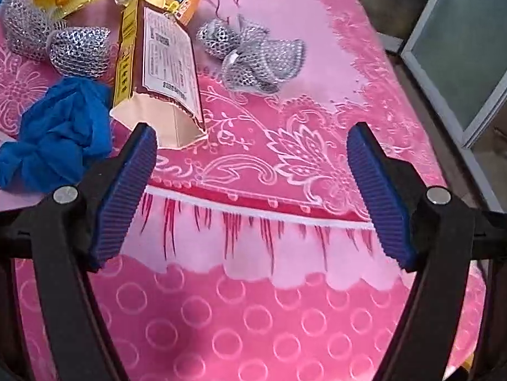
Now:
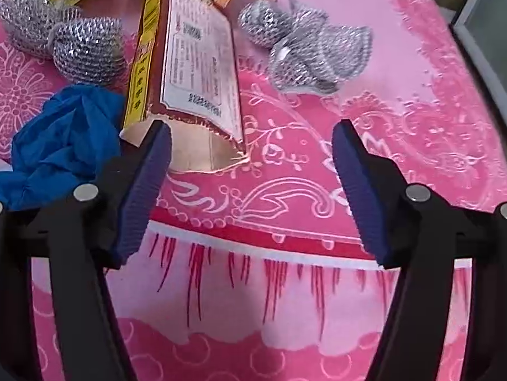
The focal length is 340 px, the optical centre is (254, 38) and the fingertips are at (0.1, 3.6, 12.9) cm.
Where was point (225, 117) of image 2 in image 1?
[190, 103]
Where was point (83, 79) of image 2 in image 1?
[76, 75]
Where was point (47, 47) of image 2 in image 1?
[45, 50]
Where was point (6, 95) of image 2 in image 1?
[9, 87]
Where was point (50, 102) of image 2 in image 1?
[52, 89]
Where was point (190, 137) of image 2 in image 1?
[161, 122]
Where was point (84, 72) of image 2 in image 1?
[77, 68]
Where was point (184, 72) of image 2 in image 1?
[159, 67]
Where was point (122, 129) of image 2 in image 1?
[112, 108]
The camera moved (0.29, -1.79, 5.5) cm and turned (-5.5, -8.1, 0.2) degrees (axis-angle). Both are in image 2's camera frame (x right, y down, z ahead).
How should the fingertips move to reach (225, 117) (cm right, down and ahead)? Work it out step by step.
Match in image 1: (190, 103)
Lens distortion: small
Without the rotation = (190, 103) rotated by (5.5, 8.1, -0.2) degrees = (240, 69)
Disparity in y = 69 - 117 = -48 px
Pixels from centre = 69 - 38 = 31 px
Depth = (focal length · move down - pixels from centre · move ahead) / disparity = (340 · (-1.79) - 31 · 5.5) / (-48) = (-608.6 - 170.5) / (-48) = -779.1 / (-48) = 16.2 cm
Right of the camera = (x - centre x) · depth / focal length = (225 - 254) · 16.2 / 340 = -1.4 cm
Down from the camera = (y - centre y) · depth / focal length = (117 - 38) · 16.2 / 340 = 3.8 cm
Offset = (right, down, depth) - fingertips = (-1.4, 3.8, 16.2) - (0.1, 3.6, 12.9) = (-1.5, 0.2, 3.3) cm
Between the fingers? no
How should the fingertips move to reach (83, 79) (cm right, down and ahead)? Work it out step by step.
Match in image 1: (76, 75)
Lens distortion: too large to triangulate
Depth ≈ 16.3 cm
Right of the camera ≈ -9.0 cm
Down from the camera ≈ 2.2 cm
Offset = (right, down, depth) - fingertips = (-9.0, 2.2, 16.3) - (0.1, 3.6, 12.9) = (-9.1, -1.4, 3.4) cm
Between the fingers? no
